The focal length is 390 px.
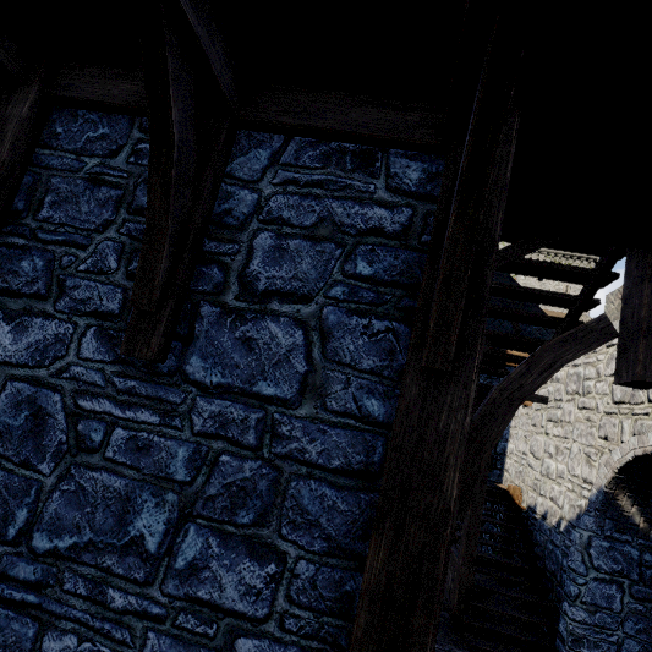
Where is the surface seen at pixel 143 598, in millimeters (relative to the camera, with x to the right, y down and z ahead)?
(-886, 1339, 1918)

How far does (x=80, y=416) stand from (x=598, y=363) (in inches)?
326

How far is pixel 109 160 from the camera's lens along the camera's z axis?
2.61 meters

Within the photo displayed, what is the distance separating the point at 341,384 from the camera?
2018 millimetres

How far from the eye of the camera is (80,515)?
2071mm

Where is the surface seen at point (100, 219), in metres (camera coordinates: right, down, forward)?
(-1.36, -0.64, 2.51)

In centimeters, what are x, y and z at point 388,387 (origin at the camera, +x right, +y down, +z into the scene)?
(33, 32, 198)

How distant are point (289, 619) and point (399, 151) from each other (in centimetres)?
252

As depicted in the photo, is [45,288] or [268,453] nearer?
[268,453]

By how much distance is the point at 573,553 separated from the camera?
6.19 metres

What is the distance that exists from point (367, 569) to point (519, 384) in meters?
2.05

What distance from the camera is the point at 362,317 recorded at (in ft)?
6.85

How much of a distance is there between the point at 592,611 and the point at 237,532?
6968 millimetres

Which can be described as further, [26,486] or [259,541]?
[26,486]

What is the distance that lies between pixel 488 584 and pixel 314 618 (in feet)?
23.9

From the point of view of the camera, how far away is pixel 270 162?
2.42m

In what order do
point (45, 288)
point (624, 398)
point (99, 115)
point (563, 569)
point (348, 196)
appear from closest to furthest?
point (348, 196) < point (45, 288) < point (99, 115) < point (624, 398) < point (563, 569)

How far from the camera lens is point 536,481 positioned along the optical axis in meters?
8.94

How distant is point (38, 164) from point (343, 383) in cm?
244

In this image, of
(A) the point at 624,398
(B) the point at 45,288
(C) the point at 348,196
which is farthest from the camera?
(A) the point at 624,398

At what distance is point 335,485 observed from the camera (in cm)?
190

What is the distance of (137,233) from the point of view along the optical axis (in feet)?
8.01
